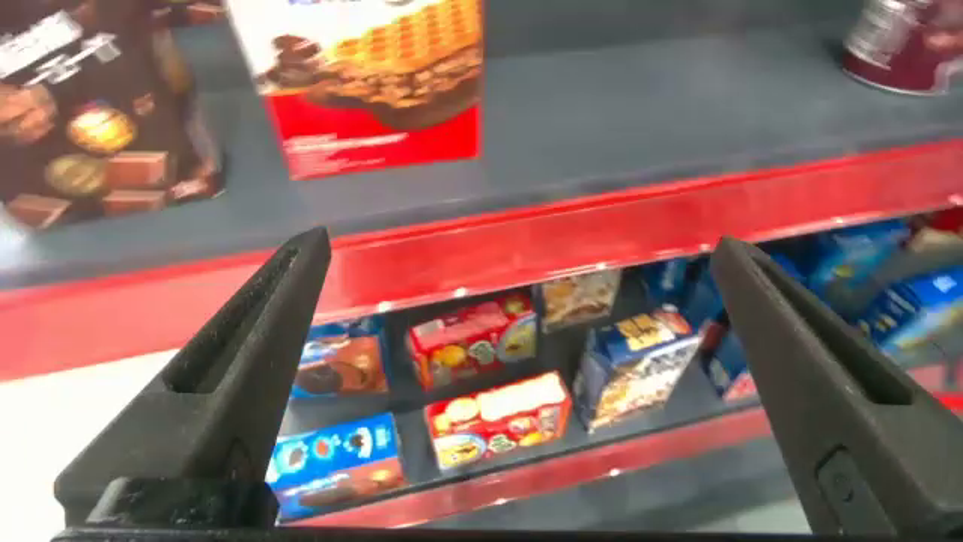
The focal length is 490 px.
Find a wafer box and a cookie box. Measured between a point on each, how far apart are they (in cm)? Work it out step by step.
Wafer box: pixel (366, 65), depth ~ 21.3 cm
Cookie box: pixel (506, 419), depth ~ 50.5 cm
Gap across the image ~ 24.9 cm
Depth gap = 50.5 - 21.3 = 29.2 cm
Straight-line distance = sqrt(gap across the image**2 + depth gap**2) = sqrt(24.9**2 + 29.2**2) = 38.4 cm
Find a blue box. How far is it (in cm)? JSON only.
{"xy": [336, 464], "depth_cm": 47.4}
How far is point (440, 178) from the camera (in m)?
0.25
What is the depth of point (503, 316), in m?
0.58
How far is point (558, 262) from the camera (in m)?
0.26
